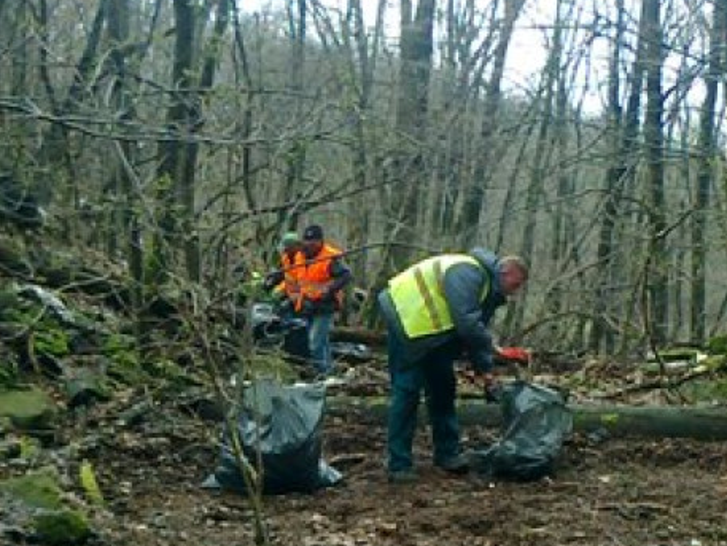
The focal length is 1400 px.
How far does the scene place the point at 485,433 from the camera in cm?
913

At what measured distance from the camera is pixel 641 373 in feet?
38.7

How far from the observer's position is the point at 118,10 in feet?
43.4

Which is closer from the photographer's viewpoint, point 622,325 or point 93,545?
point 93,545

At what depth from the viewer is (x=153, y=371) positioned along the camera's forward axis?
9849mm

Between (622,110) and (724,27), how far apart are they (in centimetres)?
199

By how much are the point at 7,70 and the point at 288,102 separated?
2957 millimetres

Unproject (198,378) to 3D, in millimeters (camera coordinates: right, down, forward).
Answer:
(-1086, 691, 9179)

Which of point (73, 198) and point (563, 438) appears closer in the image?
point (563, 438)

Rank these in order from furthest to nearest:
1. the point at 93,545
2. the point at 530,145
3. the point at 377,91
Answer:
the point at 530,145 > the point at 377,91 > the point at 93,545

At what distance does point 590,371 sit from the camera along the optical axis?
12.1 m

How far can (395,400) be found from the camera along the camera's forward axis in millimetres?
8238

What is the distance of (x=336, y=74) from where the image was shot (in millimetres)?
13710

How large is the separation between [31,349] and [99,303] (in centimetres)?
213

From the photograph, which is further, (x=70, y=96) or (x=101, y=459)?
(x=70, y=96)

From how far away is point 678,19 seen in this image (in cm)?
1744

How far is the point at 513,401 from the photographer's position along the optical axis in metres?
8.13

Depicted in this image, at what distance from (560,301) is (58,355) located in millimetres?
6944

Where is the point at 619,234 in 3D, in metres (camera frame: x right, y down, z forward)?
(2.98, -0.44, 16.35)

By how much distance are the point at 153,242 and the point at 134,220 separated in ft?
2.79

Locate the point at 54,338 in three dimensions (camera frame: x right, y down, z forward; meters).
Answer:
(-2.24, 0.48, 10.16)

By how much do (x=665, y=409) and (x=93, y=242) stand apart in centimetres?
551

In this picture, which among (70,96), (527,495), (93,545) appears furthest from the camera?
(70,96)
